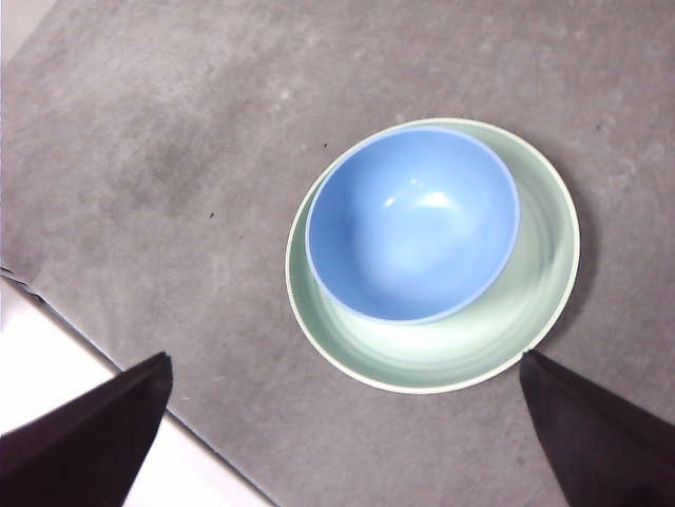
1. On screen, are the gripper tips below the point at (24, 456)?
No.
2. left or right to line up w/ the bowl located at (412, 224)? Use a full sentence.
With respect to the fingers, the bowl located at (412, 224) is located on the right.
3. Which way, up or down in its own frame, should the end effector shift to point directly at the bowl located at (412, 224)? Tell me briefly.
Move the gripper down.
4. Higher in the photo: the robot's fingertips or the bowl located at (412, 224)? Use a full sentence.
The bowl located at (412, 224) is higher in the photo.
